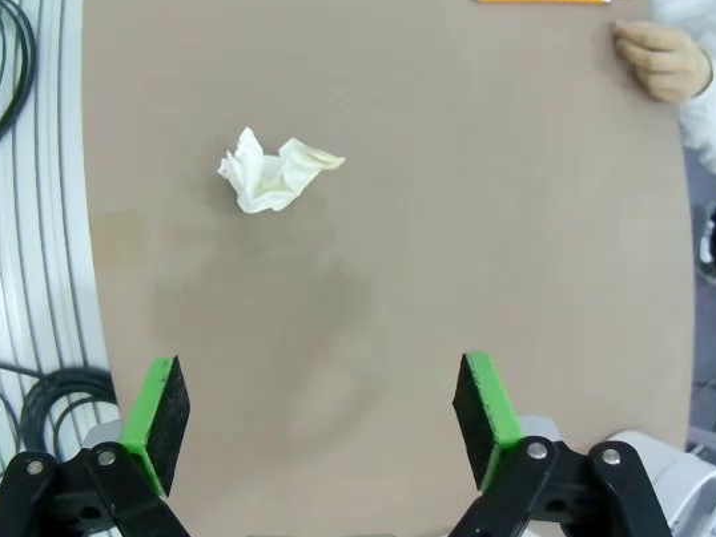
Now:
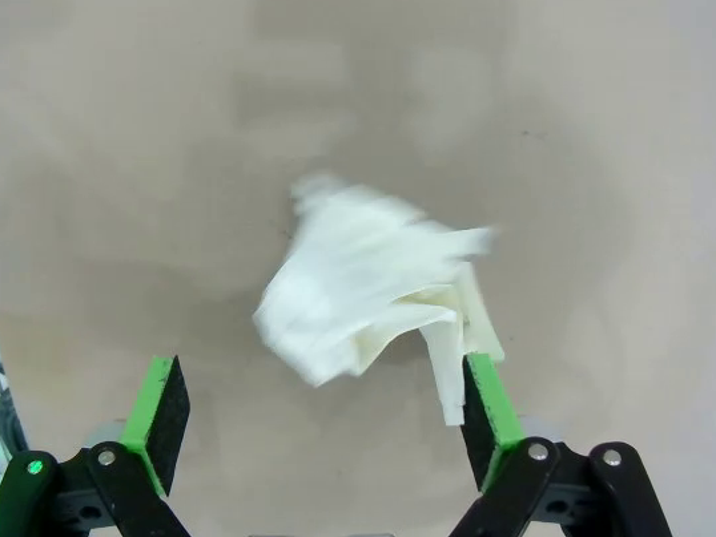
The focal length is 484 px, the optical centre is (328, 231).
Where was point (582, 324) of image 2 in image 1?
[391, 159]
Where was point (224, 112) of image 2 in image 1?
[219, 94]
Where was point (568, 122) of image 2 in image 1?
[355, 77]
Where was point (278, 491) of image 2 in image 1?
[267, 292]
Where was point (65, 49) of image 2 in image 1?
[143, 77]
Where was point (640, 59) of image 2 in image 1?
[381, 47]
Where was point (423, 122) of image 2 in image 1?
[298, 87]
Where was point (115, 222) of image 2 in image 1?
[172, 149]
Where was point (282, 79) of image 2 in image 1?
[241, 79]
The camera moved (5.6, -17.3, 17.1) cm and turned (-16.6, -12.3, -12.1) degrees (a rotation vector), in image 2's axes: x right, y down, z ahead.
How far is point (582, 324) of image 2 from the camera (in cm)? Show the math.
Same point in image 1: (391, 159)
Lens distortion: too large to triangulate
Depth: about 15.6 cm
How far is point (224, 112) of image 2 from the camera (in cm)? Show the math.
Same point in image 1: (219, 94)
Lens distortion: small
Without the rotation = (219, 94) rotated by (16.6, 12.3, 12.1) degrees = (368, -83)
Parallax in y = -83 - 112 = -195 px
Pixels from centre = -83 - 231 = -314 px
Depth = (focal length * move down - pixels from centre * move ahead) / parallax = (484 * (-17.3) - (-314) * 17.1) / (-195) = (-8373.2 - (-5369.4)) / (-195) = -3003.8 / (-195) = 15.4 cm
